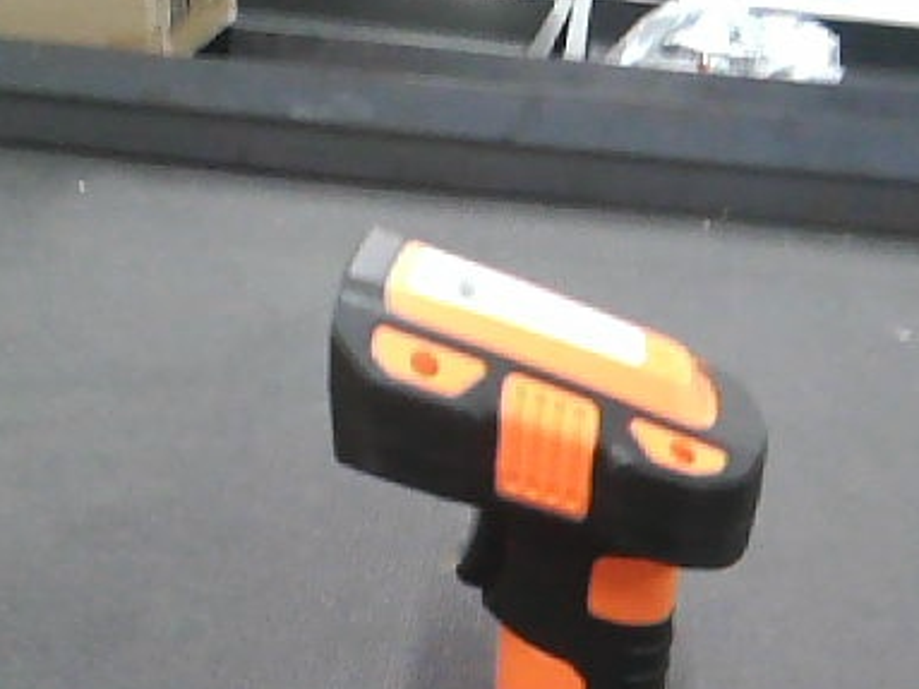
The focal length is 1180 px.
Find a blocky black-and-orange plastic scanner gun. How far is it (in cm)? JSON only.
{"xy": [608, 459], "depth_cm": 24.7}
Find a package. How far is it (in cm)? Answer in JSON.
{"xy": [733, 39], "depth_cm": 152.2}
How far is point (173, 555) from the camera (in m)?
0.478
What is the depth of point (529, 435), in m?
0.244
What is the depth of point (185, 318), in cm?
66.3
